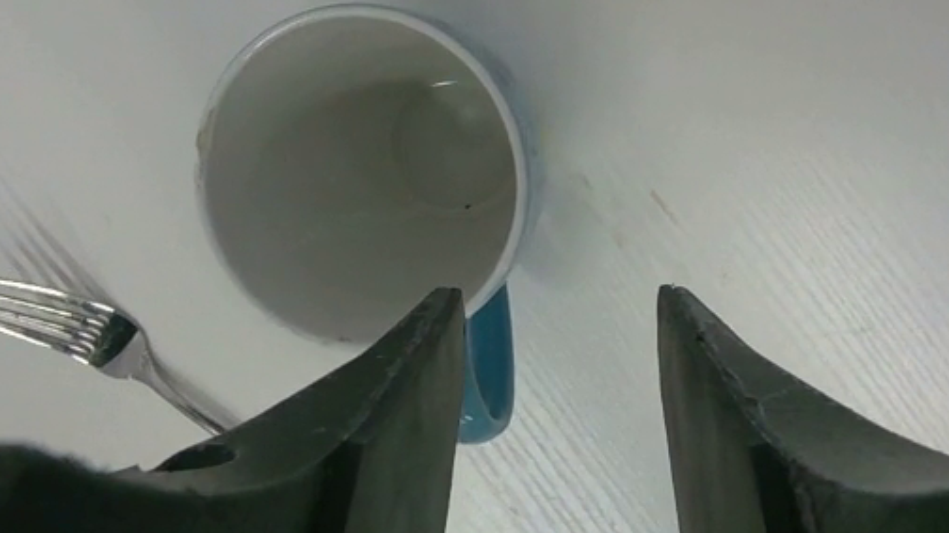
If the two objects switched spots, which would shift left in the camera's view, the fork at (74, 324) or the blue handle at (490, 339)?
the blue handle

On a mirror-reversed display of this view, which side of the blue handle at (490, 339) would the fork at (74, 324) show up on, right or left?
right

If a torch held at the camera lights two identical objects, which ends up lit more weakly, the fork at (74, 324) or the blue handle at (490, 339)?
the fork

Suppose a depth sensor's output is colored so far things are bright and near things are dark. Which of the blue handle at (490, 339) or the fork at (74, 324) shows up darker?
the blue handle

